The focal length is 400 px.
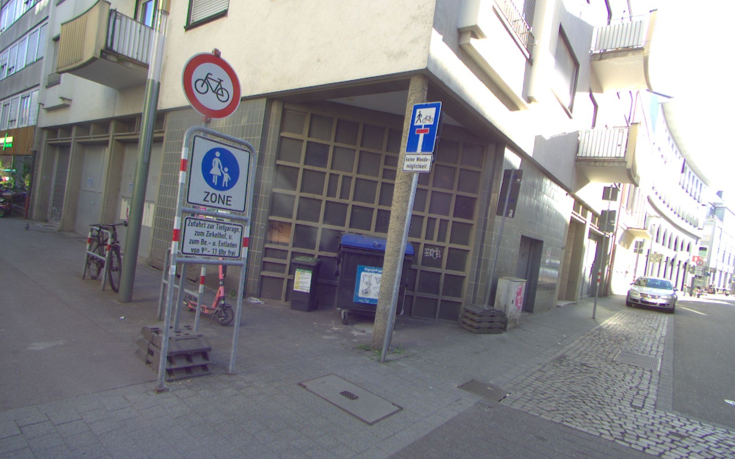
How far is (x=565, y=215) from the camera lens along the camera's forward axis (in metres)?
12.2

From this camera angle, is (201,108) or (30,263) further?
(30,263)

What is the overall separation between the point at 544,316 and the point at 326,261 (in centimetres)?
657

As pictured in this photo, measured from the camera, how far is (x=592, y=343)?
8.26 m

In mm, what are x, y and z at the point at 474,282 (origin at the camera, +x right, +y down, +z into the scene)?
(2117, 998, 7876)

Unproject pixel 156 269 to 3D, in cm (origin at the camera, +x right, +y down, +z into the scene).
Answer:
(-507, 92, 962)

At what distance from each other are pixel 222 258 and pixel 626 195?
25.3 meters

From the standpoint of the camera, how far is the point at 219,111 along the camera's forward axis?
12.9 ft

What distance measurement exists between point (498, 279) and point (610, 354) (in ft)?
7.80

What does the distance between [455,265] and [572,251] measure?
9663mm

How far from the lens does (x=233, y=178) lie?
3.70m

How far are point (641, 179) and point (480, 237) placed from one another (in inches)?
350

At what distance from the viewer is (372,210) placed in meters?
7.67

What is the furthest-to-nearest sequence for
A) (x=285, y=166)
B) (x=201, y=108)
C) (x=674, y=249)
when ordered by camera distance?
(x=674, y=249) → (x=285, y=166) → (x=201, y=108)

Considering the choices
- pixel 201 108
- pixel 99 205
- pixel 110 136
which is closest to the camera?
pixel 201 108

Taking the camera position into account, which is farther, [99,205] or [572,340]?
[99,205]

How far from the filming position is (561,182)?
11060 millimetres

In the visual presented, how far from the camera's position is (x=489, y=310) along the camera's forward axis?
24.4 ft

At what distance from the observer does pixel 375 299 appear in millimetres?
6553

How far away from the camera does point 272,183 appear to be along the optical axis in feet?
24.1

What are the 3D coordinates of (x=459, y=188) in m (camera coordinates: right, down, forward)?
(1.82, -0.78, 7.91)

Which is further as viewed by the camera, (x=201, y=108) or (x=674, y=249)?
(x=674, y=249)

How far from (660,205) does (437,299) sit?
142ft
